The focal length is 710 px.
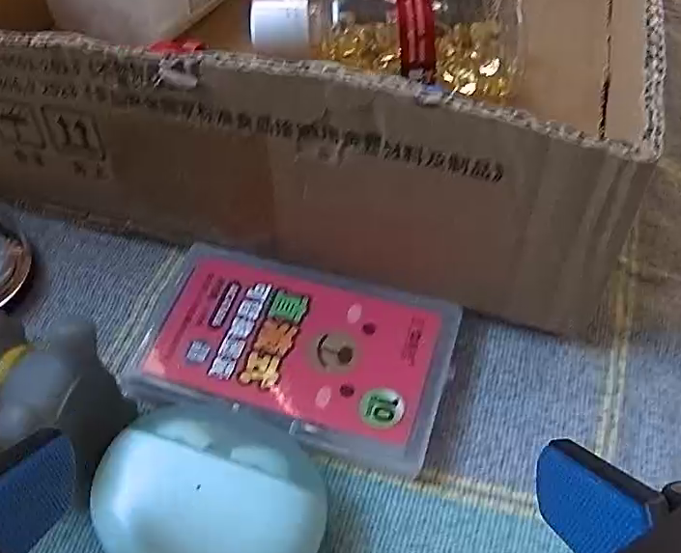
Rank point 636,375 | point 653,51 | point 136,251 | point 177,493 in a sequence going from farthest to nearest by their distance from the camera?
point 136,251 → point 636,375 → point 653,51 → point 177,493

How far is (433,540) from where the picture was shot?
17.9 cm

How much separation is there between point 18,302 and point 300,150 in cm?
11.3

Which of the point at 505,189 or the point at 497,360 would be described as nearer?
the point at 505,189

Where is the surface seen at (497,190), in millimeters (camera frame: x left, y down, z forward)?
(-39, -21, 175)

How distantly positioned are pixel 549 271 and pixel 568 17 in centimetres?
17.8

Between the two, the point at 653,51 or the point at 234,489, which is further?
the point at 653,51

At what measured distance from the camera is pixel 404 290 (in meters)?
0.217

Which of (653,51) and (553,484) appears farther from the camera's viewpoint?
(653,51)

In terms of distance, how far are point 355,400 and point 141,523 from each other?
67mm

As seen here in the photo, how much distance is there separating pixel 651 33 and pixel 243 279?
146mm

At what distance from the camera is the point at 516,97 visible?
0.869 ft

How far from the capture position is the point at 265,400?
19.3 centimetres

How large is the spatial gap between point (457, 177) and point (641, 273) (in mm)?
99

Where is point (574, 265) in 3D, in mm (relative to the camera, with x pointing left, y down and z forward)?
(-63, -3, 187)

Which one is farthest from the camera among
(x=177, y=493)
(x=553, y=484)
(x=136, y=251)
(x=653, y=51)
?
(x=136, y=251)

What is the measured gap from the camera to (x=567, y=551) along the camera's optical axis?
17.6 cm

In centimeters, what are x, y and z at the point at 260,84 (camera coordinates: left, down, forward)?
(2.0, -4.8, 17.3)

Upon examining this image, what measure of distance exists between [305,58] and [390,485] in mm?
138

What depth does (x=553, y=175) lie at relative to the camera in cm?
16.6

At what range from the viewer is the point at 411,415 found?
191 millimetres

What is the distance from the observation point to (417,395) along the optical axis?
195mm

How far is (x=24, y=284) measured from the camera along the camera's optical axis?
230mm
